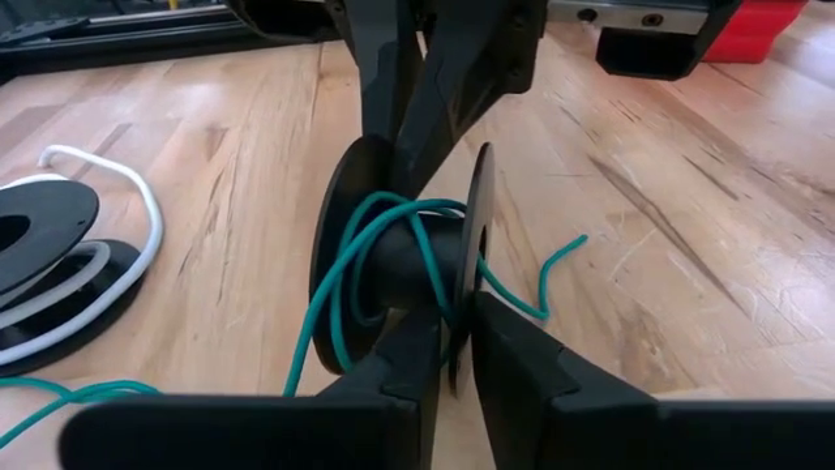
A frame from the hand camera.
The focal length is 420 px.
<question>I need to center on the small black reel at [395, 286]. Shift left or right?</question>
<answer>Left</answer>
